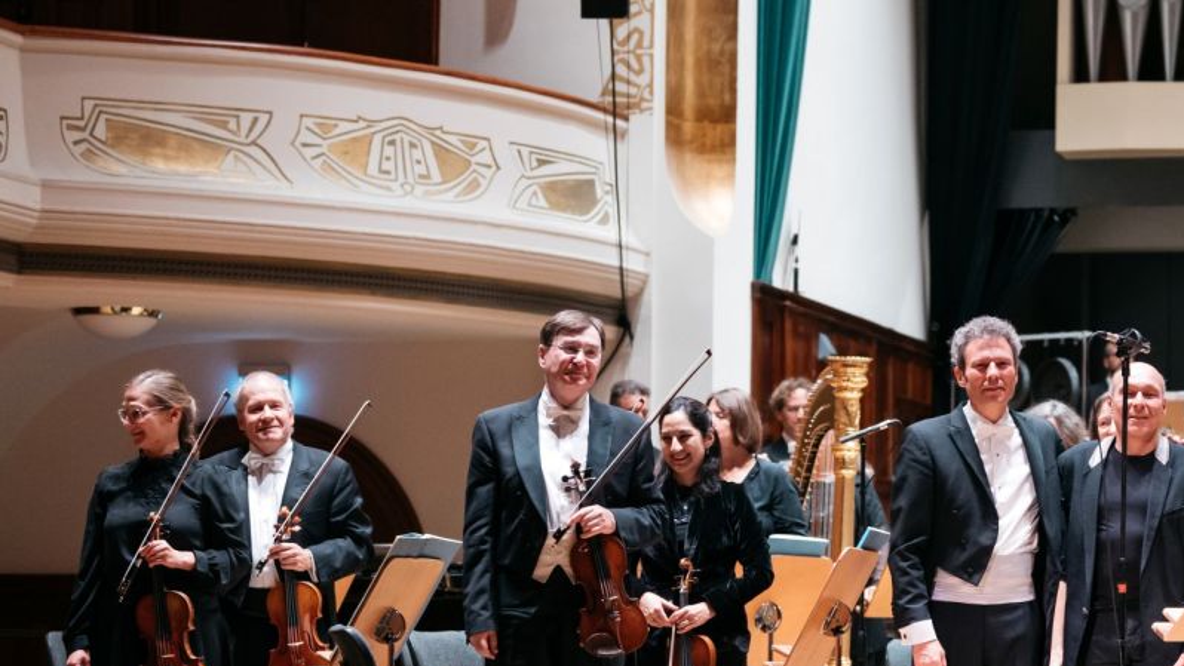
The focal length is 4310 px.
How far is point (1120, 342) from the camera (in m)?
10.003
